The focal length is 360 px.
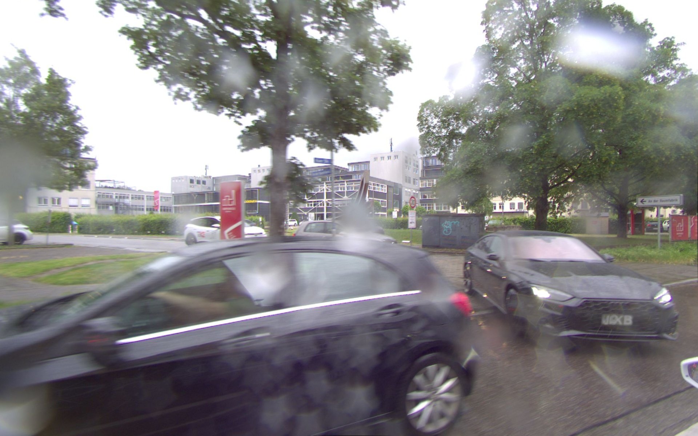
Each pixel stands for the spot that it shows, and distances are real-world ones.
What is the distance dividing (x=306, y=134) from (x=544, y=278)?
18.6 ft

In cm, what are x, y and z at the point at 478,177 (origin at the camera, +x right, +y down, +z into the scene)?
(639, -209, 1796)

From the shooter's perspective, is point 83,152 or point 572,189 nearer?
point 83,152

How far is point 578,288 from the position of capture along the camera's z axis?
440 centimetres

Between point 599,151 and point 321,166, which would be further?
point 599,151

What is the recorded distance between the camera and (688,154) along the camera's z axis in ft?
46.0

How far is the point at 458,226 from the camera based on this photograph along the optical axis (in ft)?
58.9

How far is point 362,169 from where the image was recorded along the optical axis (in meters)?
29.4

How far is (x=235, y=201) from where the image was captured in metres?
11.8

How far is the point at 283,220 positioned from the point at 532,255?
4.31 m

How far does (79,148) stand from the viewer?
59.6 ft

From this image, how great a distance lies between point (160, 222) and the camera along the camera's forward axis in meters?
36.8

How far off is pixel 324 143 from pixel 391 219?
40810 mm

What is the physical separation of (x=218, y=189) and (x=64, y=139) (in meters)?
10.8

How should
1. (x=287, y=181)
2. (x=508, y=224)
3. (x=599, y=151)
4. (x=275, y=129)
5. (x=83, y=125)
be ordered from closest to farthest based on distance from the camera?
(x=275, y=129) → (x=287, y=181) → (x=599, y=151) → (x=83, y=125) → (x=508, y=224)

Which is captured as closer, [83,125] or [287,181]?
[287,181]

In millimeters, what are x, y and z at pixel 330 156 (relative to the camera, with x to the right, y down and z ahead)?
(-640, -1860, 10822)

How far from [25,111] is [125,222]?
88.0 ft

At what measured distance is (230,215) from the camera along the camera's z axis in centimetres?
1181

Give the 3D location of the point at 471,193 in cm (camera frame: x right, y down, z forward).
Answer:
(662, -144, 1979)

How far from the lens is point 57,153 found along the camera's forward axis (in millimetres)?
17913

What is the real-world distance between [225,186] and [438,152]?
16830 millimetres

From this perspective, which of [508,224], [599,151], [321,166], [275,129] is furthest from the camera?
[508,224]
